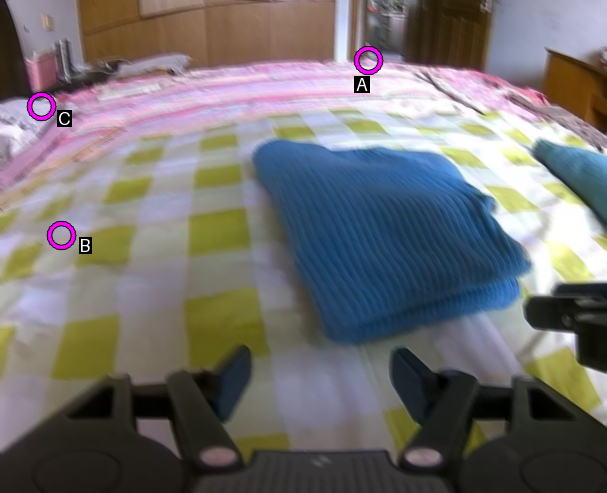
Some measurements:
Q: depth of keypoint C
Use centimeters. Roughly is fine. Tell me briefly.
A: Roughly 62 centimetres.
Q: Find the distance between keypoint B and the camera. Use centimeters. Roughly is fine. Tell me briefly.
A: Keypoint B sits about 31 centimetres away.
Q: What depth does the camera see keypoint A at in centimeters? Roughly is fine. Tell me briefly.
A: The camera is 118 centimetres from keypoint A.
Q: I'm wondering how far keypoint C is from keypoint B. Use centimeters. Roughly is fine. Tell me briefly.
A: Around 59 centimetres, point to point.
